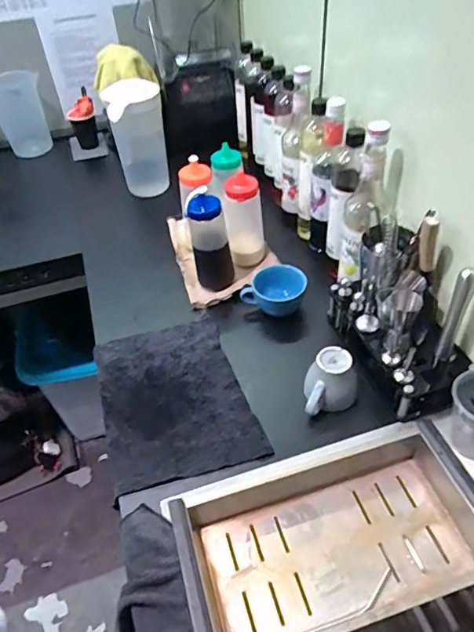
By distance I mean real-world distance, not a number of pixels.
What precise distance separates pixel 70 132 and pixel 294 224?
86.2 cm

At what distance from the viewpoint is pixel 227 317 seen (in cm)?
88.8

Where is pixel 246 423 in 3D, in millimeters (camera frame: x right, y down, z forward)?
(13, 159, 710)

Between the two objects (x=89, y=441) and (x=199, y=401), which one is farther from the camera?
(x=89, y=441)

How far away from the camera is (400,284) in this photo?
69.5 centimetres

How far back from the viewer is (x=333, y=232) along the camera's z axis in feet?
2.91

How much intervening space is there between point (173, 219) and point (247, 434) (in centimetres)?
58.6

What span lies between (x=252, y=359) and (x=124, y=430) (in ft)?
0.79

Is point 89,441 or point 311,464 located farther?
point 89,441

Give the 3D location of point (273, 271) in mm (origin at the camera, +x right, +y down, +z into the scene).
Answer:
(65, -79, 856)

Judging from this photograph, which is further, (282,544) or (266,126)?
(266,126)

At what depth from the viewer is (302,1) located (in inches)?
51.40

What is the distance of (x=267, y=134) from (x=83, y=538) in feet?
4.25

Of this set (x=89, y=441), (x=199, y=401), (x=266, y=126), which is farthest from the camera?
(x=89, y=441)

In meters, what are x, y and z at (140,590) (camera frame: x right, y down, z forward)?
(-0.112, 0.318, 0.554)

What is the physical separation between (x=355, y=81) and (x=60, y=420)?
1.45 meters

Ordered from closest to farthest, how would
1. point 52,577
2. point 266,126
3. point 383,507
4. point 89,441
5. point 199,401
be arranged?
point 383,507
point 199,401
point 266,126
point 52,577
point 89,441

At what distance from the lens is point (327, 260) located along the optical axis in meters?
0.96

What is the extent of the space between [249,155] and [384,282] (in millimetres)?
684

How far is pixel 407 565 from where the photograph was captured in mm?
591

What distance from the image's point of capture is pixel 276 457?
26.12 inches

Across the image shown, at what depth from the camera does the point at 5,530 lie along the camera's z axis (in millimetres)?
1571

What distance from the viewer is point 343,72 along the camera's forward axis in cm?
85.7
